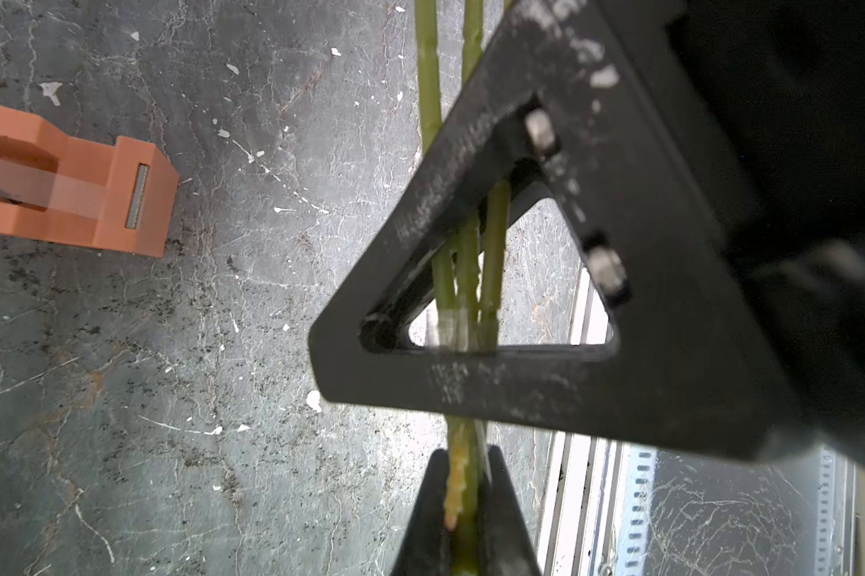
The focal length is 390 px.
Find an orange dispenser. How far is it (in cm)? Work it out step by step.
Pixel: (96, 195)
Edges: (21, 236), (45, 120)
Apparent size = sqrt((45 - 21)^2 + (236 - 120)^2) = 118 px
Actual size: about 4.3 cm
Depth = focal length * actual size / apparent size = 390 * 4.3 / 118 = 14.2 cm
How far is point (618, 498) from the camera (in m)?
0.352
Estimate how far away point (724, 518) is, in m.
0.425
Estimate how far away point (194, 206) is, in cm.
21.5
